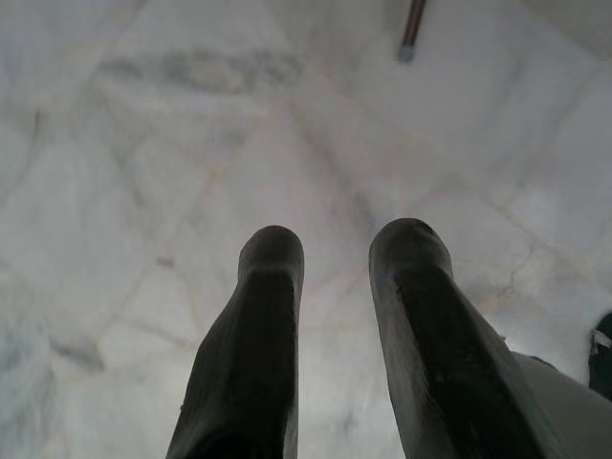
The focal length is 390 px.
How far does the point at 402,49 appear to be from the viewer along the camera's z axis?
59.9 cm

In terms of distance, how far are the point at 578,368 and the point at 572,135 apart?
0.354 meters

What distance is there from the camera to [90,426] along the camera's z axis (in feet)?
2.284

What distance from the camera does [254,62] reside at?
64.7 cm

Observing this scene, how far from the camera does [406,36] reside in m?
0.584

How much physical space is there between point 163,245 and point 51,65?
403 millimetres

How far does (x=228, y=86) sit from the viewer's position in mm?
651

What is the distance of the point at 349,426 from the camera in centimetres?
63.5

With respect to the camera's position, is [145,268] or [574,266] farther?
[145,268]

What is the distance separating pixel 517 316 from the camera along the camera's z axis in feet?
1.980

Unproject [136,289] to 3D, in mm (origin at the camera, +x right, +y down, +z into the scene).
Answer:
(-298, 104, 675)

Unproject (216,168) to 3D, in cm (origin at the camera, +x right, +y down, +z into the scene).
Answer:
(-15.4, -9.9, 65.3)

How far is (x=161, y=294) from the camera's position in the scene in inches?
26.39

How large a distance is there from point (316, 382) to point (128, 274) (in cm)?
36.6

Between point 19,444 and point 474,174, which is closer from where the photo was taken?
point 474,174

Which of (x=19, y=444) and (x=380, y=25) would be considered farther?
(x=19, y=444)

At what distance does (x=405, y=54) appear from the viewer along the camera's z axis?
60.5 centimetres

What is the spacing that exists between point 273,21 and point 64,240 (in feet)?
1.701

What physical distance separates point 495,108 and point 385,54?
191 millimetres

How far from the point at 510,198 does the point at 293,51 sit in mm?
415

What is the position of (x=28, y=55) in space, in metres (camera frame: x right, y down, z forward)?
(-0.528, -0.324, 0.738)
